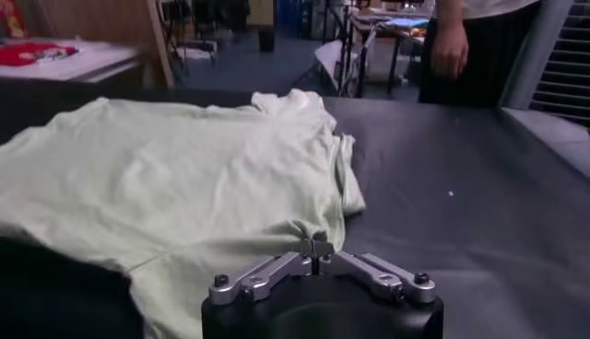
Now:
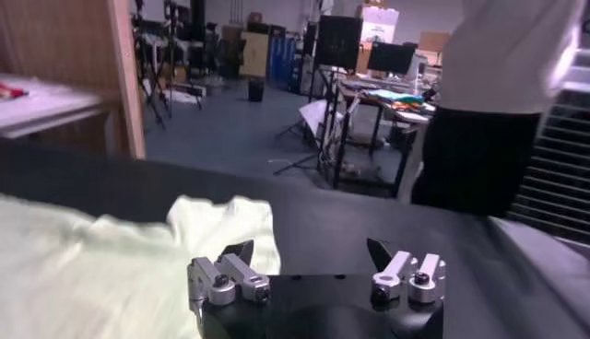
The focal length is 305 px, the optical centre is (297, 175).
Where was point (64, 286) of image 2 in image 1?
[179, 160]
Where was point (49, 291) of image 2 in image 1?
[171, 162]
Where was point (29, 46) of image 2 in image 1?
[60, 9]
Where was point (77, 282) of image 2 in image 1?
[187, 157]
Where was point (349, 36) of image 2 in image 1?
out of view
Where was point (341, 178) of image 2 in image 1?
hidden
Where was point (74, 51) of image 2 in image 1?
[100, 9]
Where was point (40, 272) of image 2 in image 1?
[159, 154]
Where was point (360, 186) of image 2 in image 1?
hidden
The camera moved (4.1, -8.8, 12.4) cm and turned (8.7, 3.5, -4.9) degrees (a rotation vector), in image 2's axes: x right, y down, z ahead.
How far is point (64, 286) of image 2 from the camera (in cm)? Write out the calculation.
Same point in image 1: (179, 160)
Lens distortion: small
With the camera's turn undone = (179, 160) rotated by (-8.7, -3.5, 4.9) degrees = (157, 195)
Shift in x = 157 − 64 = 93 px
Pixels from centre = 157 − 297 = -140 px
Depth = (focal length × move right − pixels from centre × move ahead) / shift = (305 × 4.1 − (-140) × 12.4) / 93 = (1250.5 − (-1736)) / 93 = 2986.5 / 93 = 32.1 cm
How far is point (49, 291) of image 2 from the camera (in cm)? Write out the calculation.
Same point in image 1: (171, 162)
Lens distortion: small
With the camera's turn undone = (171, 162) rotated by (-8.7, -3.5, 4.9) degrees = (148, 197)
Shift in x = 148 − 49 = 99 px
Pixels from centre = 148 − 297 = -149 px
Depth = (focal length × move right − pixels from centre × move ahead) / shift = (305 × 4.1 − (-149) × 12.4) / 99 = (1250.5 − (-1847.6)) / 99 = 3098.1 / 99 = 31.3 cm
